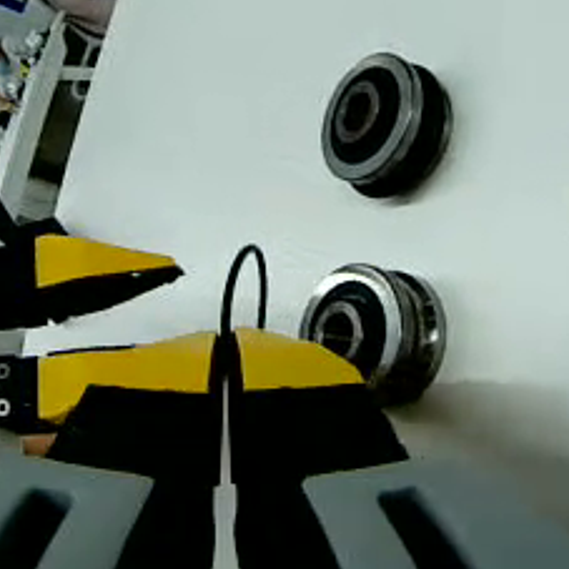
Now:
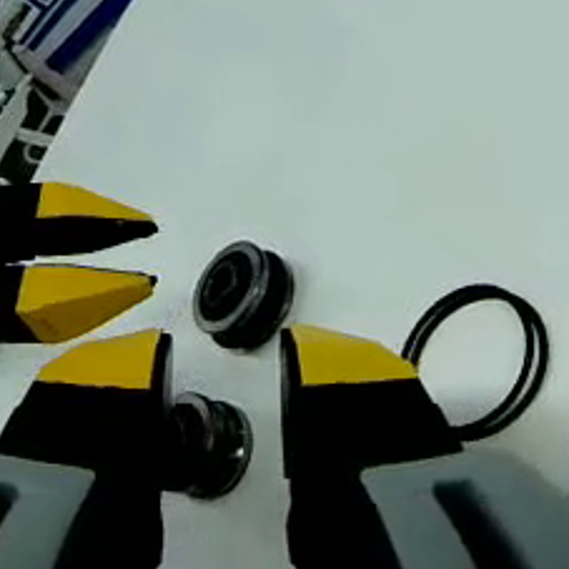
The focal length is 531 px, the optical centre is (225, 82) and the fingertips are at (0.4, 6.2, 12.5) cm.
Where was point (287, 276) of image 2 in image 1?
[439, 89]
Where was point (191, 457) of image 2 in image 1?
[372, 356]
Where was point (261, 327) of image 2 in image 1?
[421, 161]
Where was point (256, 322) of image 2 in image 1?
[415, 155]
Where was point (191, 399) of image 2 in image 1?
[356, 274]
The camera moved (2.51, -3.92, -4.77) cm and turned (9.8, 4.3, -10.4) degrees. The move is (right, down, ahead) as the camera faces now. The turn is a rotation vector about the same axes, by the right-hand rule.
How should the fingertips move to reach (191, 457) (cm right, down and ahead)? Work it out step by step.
Match in image 1: (372, 356)
Lens distortion: too large to triangulate
Estimated depth ≈ 15.1 cm
Right of the camera ≈ -1.2 cm
Down from the camera ≈ 13.0 cm
From the fingertips = (right, down, depth) - fingertips = (-1.2, 13.0, 15.1) - (0.4, 6.2, 12.5) = (-1.6, 6.8, 2.6) cm
Would closing now pinch that exact spot? no
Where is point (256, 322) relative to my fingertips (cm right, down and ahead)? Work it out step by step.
Match in image 1: (415, 155)
Lens distortion: noticeable, but triangulation still works here
Corrected for the turn = (415, 155) rotated by (-9.8, -4.3, 10.4) degrees = (354, 278)
Shift in x = 354 - 256 = 98 px
Pixels from centre = 354 - 225 = 129 px
Depth = (focal length * move right - pixels from centre * move ahead) / shift = (531 * 2.51 - 129 * (-4.77)) / 98 = (1332.81 - (-615.33)) / 98 = 1948.14 / 98 = 19.9 cm
Right of the camera ≈ 1.2 cm
Down from the camera ≈ 9.6 cm
From the fingertips = (right, down, depth) - fingertips = (1.2, 9.6, 19.9) - (0.4, 6.2, 12.5) = (0.8, 3.4, 7.4) cm
Would closing now pinch that exact spot? no
